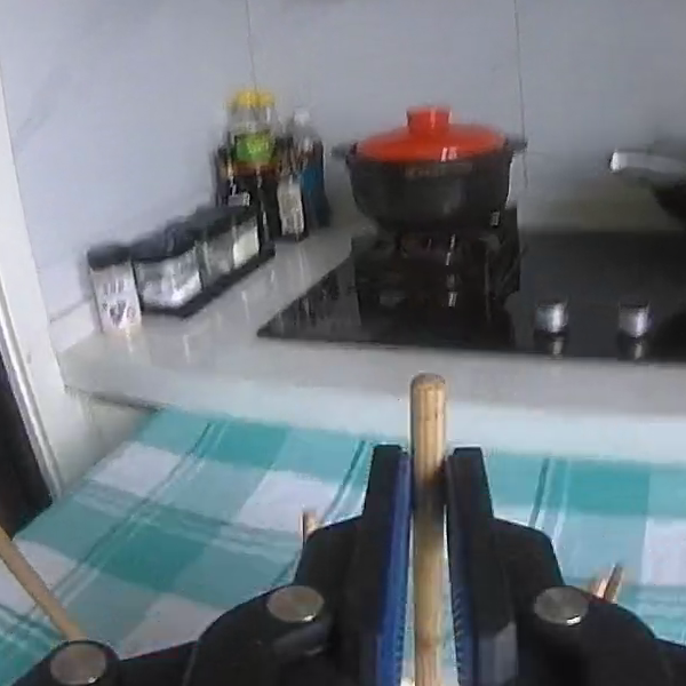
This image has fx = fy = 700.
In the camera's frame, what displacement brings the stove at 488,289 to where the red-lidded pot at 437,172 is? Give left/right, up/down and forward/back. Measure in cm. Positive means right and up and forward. [-6.4, +14.0, -3.9]
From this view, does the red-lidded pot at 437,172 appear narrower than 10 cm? Nope
